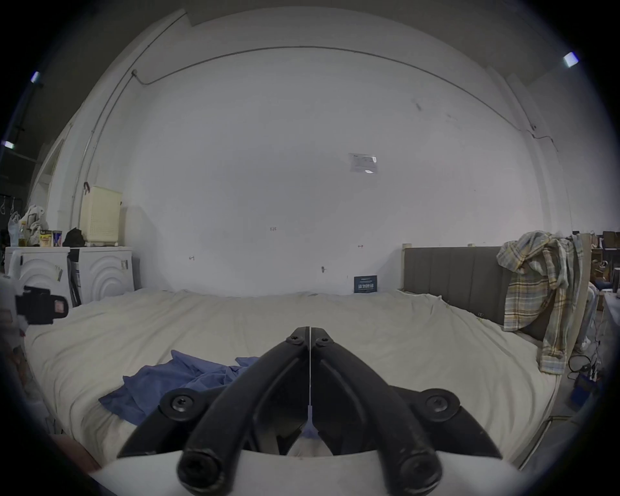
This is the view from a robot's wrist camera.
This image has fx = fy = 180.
> Give me the depth of the surface at column 219, row 103. In feet, please.
Estimated at 3.9 ft.
> I'd like the distance from the camera to the surface at column 244, row 121. In feet, please.
I'd say 4.0 ft.
> How far from the camera would you say the surface at column 190, row 245 is (feet)?
Depth: 3.9 ft.
> the surface at column 180, row 193 or the surface at column 357, row 355 nearer to camera
The surface at column 357, row 355 is closer.
> Camera-to-surface at column 319, row 107 range (feet)?
It's 4.1 ft away.
> Along the viewing direction, how far away is the surface at column 225, row 126 (feet)?
Looks like 4.0 ft.
> Please determine how far apart the surface at column 180, row 193 and the surface at column 225, row 126 are. In feet, please.
Approximately 2.2 ft.
